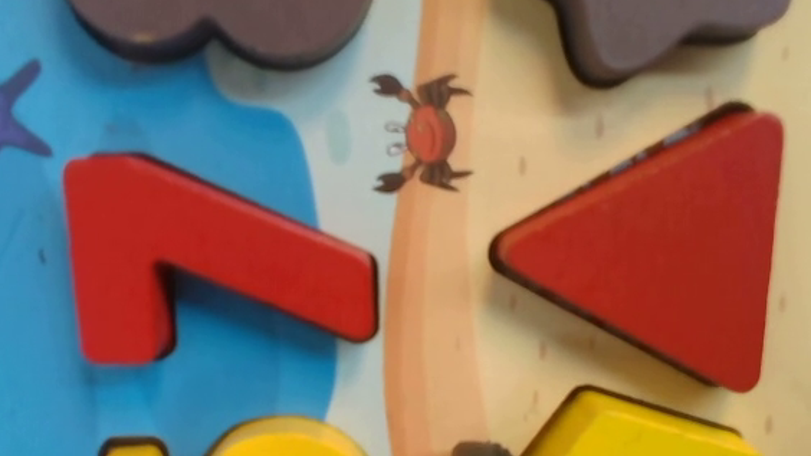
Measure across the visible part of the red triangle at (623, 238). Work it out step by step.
Actual span ≈ 3.2 cm
Opposite edges: (510, 227), (771, 254)
Span in the image = √((771 - 510)² + (254 - 227)²) = 262 px
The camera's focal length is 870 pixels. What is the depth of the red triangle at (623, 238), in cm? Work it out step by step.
Depth = focal length · actual span / span in the image = 870 · 3.2 / 262 = 10.6 cm
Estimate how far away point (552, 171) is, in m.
0.110
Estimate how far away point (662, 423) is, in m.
0.111
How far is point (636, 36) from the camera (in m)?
0.102
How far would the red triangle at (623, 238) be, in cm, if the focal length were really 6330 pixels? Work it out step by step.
Depth = focal length · actual span / span in the image = 6330 · 3.2 / 262 = 77.3 cm
